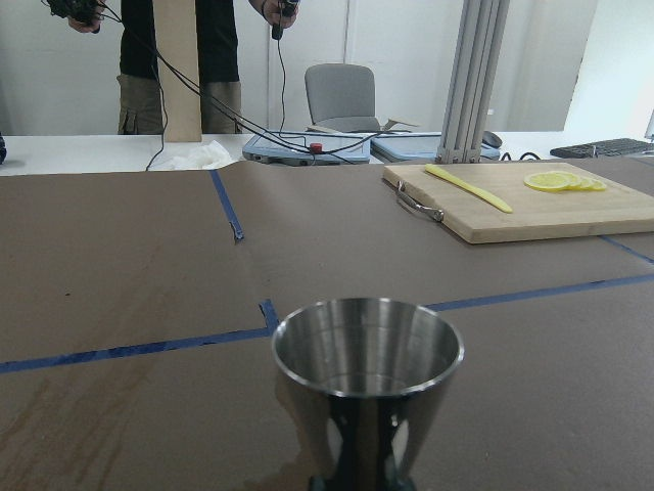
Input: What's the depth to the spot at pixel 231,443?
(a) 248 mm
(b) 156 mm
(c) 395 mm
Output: (a)
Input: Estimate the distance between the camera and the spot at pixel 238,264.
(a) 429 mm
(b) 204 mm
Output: (a)
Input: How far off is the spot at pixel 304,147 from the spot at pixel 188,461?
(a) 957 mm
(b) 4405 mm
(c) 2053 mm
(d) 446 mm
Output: (a)
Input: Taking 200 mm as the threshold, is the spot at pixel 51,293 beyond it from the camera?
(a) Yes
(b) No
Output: (a)
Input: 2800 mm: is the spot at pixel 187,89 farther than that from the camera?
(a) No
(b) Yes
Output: (a)
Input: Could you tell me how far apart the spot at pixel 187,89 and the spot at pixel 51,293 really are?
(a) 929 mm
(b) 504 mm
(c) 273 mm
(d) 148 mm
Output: (a)
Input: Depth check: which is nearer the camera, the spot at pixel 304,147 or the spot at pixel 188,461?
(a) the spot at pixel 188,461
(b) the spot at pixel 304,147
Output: (a)
